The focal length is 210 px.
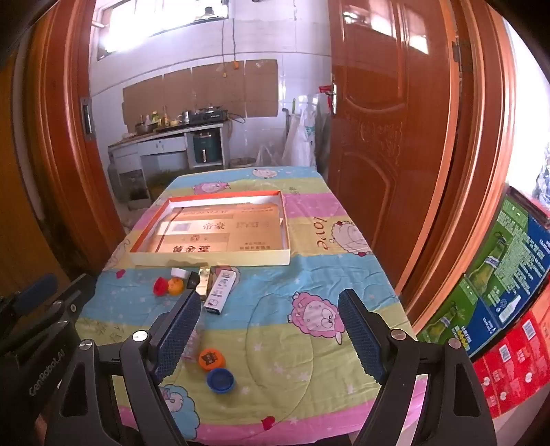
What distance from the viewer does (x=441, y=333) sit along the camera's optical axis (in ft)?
1.610

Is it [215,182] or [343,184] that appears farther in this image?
[343,184]

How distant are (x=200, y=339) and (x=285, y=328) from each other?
11.3 centimetres

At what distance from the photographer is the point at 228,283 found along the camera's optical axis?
31.1cm

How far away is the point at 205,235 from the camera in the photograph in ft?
1.381

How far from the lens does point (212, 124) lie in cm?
154.4

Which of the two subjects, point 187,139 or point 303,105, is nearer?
point 187,139

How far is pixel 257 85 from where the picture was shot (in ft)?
5.893

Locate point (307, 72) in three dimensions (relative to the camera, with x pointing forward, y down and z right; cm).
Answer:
(173.0, -171.5, 38.4)

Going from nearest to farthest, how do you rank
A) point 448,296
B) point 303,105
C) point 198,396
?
point 198,396
point 448,296
point 303,105

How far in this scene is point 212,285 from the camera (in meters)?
0.319

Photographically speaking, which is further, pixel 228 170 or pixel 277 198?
pixel 228 170

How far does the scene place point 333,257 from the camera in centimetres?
36.8

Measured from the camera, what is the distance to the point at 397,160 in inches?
22.90

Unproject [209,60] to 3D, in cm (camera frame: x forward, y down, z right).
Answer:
(158.0, -181.8, -64.0)

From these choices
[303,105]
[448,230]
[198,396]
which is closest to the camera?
[198,396]

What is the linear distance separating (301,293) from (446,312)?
2.000 ft

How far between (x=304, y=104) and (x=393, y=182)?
178.1 centimetres

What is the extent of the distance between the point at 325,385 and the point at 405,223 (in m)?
0.586

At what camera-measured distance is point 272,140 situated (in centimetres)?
210.5

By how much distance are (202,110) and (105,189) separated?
64.06 inches

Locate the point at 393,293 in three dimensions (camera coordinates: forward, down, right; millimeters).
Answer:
(291, 94, 196)

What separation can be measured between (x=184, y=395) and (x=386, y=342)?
231mm
